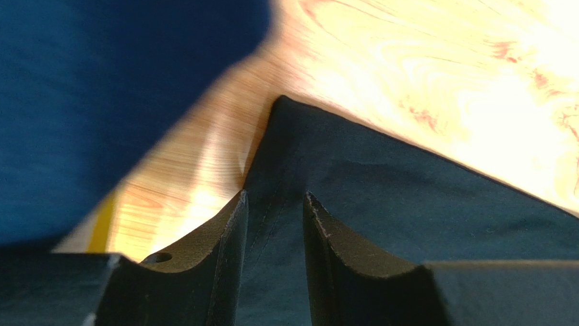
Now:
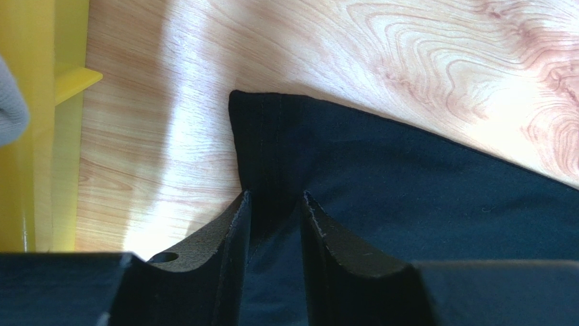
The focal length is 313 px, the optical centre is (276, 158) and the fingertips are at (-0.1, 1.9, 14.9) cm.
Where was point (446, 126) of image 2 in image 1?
[462, 156]
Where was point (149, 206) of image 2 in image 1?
[176, 222]
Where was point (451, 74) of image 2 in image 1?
[469, 110]
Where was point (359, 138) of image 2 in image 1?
[382, 164]
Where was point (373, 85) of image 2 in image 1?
[398, 117]
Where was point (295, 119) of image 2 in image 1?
[331, 137]
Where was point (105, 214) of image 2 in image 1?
[134, 229]
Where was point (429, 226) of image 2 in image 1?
[438, 245]
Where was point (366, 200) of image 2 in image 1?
[383, 220]
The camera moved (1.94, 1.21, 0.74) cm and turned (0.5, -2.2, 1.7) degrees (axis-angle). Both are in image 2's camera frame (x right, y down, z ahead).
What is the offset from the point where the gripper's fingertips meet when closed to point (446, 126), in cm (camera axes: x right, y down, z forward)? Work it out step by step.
In image 1: (462, 156)
Lens distortion: small
Corrected for the turn = (462, 156) rotated by (-0.5, 2.2, -1.7) degrees = (479, 153)
Shift in x = 479 - 446 = 33 px
Pixels from centre = 479 - 276 = 203 px
Depth = (focal length * move right - pixels from centre * move ahead) / shift = (313 * 1.94 - 203 * 0.74) / 33 = (607.22 - 150.22) / 33 = 457 / 33 = 13.8 cm
Right of the camera = (x - centre x) * depth / focal length = (446 - 276) * 13.8 / 313 = 7.5 cm
Down from the camera = (y - centre y) * depth / focal length = (126 - 158) * 13.8 / 313 = -1.4 cm
From the fingertips = (right, down, depth) - fingertips = (7.5, -1.4, 13.8) - (-0.1, 1.9, 14.9) = (7.6, -3.3, -1.1) cm
Between the fingers? no
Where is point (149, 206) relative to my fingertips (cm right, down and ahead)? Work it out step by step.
In image 1: (176, 222)
Lens distortion: small
Corrected for the turn = (176, 222) rotated by (-0.5, 2.2, -1.7) degrees = (191, 227)
Shift in x = 191 - 149 = 42 px
Pixels from centre = 191 - 276 = -85 px
Depth = (focal length * move right - pixels from centre * move ahead) / shift = (313 * 1.94 - (-85) * 0.74) / 42 = (607.22 - (-62.9)) / 42 = 670.12 / 42 = 16.0 cm
Right of the camera = (x - centre x) * depth / focal length = (149 - 276) * 16.0 / 313 = -6.5 cm
Down from the camera = (y - centre y) * depth / focal length = (206 - 158) * 16.0 / 313 = 2.5 cm
From the fingertips = (right, down, depth) - fingertips = (-6.5, 2.5, 16.0) - (-0.1, 1.9, 14.9) = (-6.4, 0.6, 1.1) cm
Between the fingers? no
